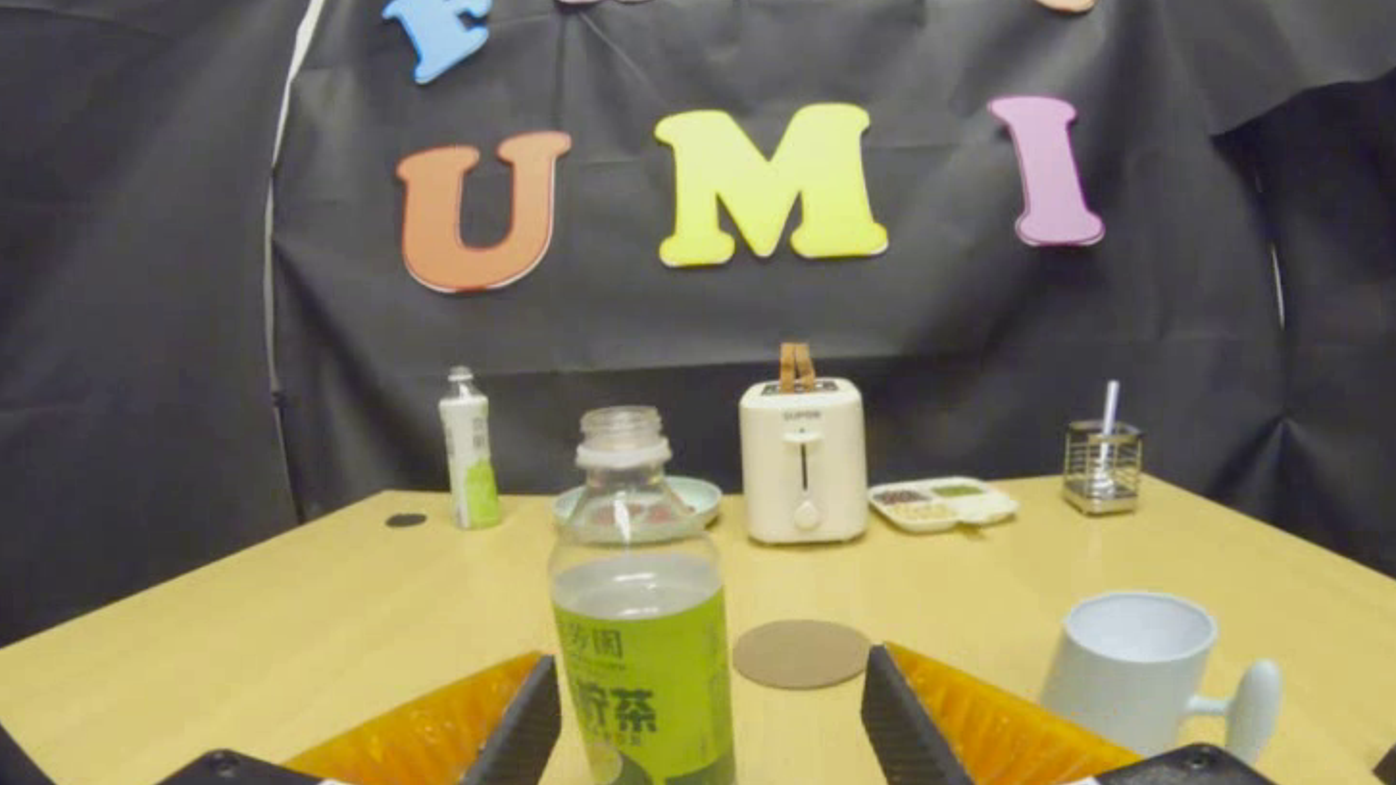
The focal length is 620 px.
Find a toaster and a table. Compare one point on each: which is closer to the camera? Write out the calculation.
Toaster: at (800, 458), depth ≈ 60.8 cm
Table: at (335, 622), depth ≈ 39.6 cm
Compare the depths: 39.6 < 60.8
Closer to the camera: table
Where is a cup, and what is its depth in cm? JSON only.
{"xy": [1135, 670], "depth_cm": 18.1}
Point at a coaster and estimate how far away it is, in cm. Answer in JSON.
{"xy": [800, 653], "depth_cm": 36.8}
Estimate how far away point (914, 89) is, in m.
0.87
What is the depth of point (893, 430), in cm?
90.0
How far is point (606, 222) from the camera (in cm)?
92.9
